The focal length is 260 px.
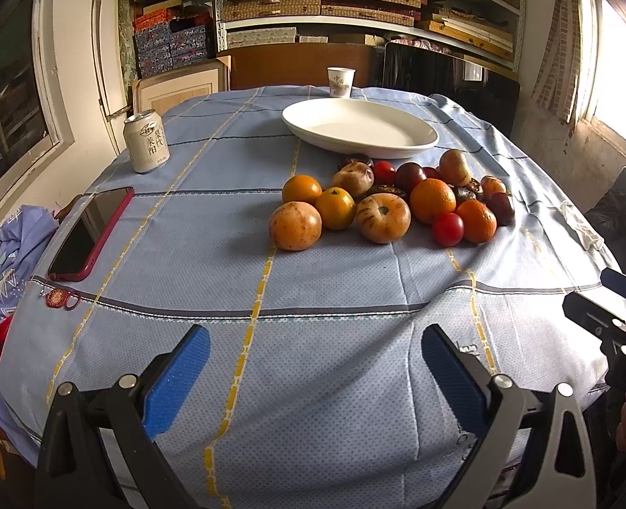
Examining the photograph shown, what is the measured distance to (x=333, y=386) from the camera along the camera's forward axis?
118 millimetres

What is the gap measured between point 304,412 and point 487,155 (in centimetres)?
49.9

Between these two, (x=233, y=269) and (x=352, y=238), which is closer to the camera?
(x=233, y=269)

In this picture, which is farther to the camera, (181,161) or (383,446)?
(181,161)

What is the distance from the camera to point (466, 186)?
27.1 centimetres

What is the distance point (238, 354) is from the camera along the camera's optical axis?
0.14m

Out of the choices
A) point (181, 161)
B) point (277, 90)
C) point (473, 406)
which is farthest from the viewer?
point (277, 90)

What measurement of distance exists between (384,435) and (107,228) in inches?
12.85

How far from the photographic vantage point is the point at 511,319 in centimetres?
14.9

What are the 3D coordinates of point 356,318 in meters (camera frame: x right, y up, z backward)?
(0.027, -0.040, -0.156)

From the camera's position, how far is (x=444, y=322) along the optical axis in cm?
14.3

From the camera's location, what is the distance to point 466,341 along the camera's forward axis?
13.6 centimetres

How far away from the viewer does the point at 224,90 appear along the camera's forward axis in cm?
116.7

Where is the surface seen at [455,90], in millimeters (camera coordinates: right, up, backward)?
(834, 967, -1126)

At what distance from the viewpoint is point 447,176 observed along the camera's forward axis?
0.26 meters

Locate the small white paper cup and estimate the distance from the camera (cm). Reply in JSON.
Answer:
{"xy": [341, 82], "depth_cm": 56.0}

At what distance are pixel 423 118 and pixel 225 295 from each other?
59.7 centimetres
